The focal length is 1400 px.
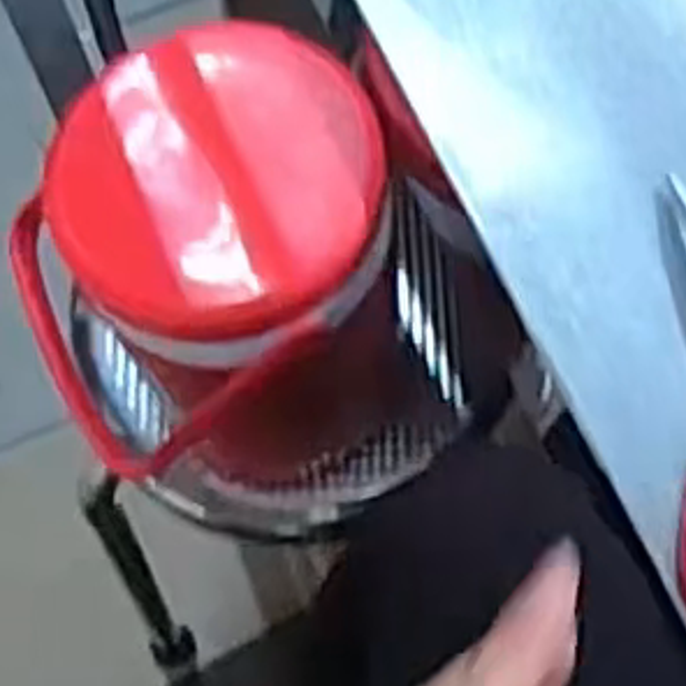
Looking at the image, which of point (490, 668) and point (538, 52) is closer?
point (490, 668)

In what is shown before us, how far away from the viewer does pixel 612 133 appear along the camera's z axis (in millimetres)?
555

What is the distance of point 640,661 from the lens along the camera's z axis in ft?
1.606

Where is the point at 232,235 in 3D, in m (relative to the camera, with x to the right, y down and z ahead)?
(-0.046, -0.046, 0.594)

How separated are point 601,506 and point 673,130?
0.159 metres

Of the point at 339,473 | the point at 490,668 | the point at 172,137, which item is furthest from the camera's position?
the point at 339,473

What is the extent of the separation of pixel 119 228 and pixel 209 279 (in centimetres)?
4.5

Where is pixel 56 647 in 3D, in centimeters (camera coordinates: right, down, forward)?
(-24.4, 25.9, 127.3)

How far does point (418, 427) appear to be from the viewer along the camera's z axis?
807 mm

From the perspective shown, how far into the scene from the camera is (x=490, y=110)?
22.12 inches

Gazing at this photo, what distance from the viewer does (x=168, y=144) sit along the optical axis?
602 mm

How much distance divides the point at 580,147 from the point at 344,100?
0.350ft

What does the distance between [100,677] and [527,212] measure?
0.846 meters

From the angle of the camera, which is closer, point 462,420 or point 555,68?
point 555,68

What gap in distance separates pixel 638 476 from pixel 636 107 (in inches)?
6.17

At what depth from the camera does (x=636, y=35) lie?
0.572 meters

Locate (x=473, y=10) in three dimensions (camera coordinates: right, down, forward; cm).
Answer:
(5.5, -14.1, 58.2)

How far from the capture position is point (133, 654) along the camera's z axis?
1.272m

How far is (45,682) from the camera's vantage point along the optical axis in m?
1.268

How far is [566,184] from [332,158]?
0.343 feet

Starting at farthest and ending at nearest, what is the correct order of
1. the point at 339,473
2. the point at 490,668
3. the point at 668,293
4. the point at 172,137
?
the point at 339,473
the point at 172,137
the point at 668,293
the point at 490,668

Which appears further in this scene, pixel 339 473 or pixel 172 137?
pixel 339 473

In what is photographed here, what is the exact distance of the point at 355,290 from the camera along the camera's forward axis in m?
0.606
